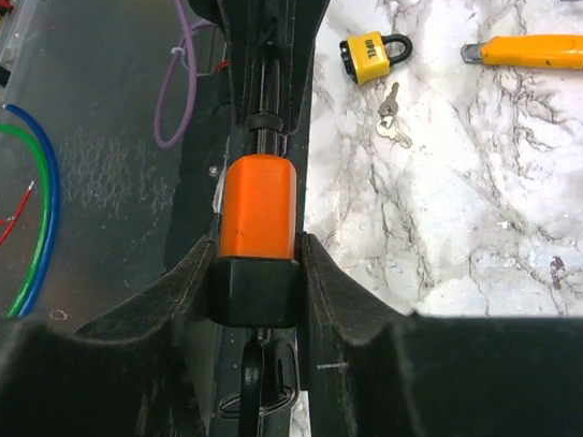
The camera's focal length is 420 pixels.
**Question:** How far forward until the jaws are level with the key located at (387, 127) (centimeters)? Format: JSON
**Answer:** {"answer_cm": 23.1}

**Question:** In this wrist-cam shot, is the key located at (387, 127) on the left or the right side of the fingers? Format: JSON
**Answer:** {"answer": "right"}

